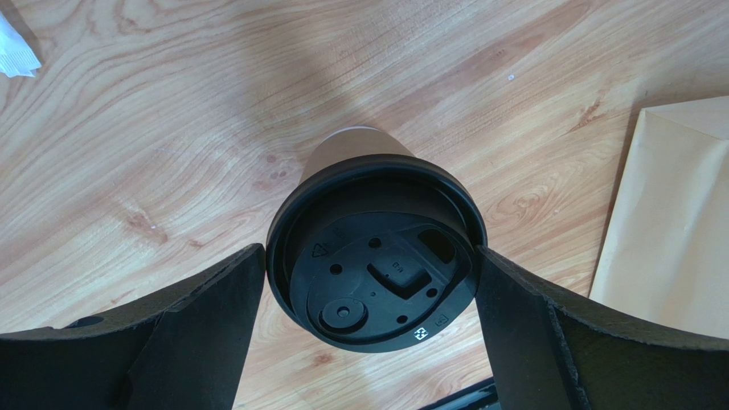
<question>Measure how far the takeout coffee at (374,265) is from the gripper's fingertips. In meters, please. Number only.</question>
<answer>0.016</answer>
